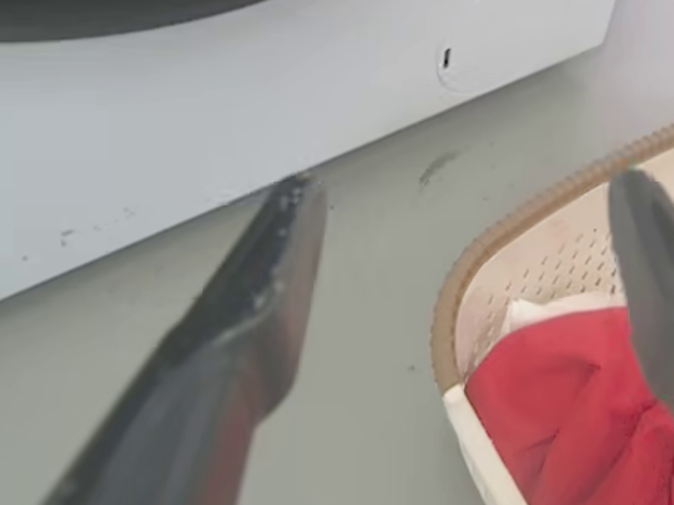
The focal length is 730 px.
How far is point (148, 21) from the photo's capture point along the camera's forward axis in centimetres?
33.6

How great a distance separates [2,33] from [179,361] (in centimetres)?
28.2

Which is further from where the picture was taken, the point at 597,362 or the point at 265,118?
the point at 265,118

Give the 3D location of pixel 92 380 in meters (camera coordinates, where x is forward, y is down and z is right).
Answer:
(0.531, 0.081, -0.156)

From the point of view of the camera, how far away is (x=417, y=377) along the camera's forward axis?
50.1cm

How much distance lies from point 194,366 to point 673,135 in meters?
0.357

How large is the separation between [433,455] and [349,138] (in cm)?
23.1

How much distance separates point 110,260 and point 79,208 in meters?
0.092

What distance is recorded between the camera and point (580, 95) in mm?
604

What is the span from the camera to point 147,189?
0.502 m

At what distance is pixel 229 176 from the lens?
1.733 ft

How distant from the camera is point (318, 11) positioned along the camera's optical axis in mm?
430

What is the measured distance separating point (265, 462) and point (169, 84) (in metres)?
0.238

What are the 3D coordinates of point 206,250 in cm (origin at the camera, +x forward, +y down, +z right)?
(56.6, -0.3, -9.3)

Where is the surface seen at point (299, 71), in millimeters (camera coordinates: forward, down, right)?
(468, -116, -24)

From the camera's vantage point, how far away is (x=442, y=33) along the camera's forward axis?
1.616 ft

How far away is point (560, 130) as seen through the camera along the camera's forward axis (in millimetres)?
587

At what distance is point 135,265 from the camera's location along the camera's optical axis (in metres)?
0.570

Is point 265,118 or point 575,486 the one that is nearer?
point 575,486
